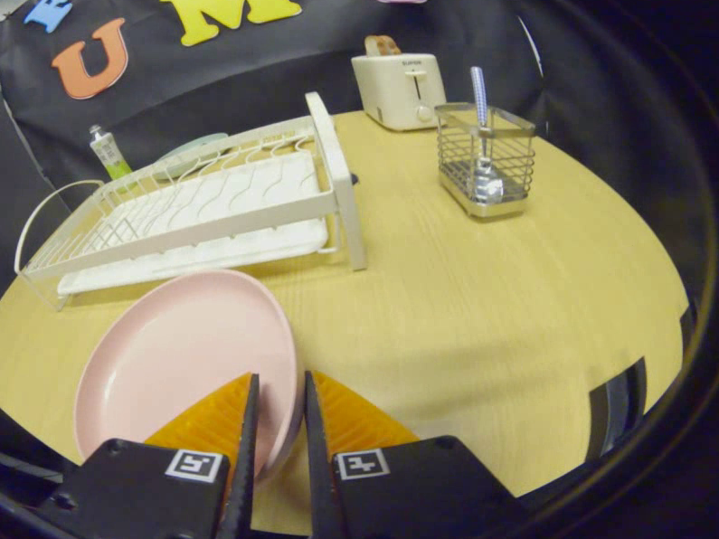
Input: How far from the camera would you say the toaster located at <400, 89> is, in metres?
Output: Around 0.395 metres.
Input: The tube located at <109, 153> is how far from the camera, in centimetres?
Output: Around 41.6 centimetres.
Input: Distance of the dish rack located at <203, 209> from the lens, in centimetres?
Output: Around 33.9 centimetres.
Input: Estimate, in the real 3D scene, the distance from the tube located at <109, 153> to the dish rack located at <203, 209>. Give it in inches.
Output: Around 15.7 inches.
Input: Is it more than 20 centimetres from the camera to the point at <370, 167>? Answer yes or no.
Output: Yes.
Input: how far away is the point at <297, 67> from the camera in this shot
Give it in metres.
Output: Around 0.571 metres.
